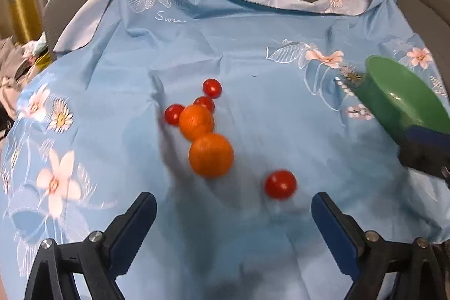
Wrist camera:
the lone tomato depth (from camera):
18 centimeters
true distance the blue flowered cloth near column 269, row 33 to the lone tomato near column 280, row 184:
38 centimeters
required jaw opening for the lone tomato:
3 centimeters
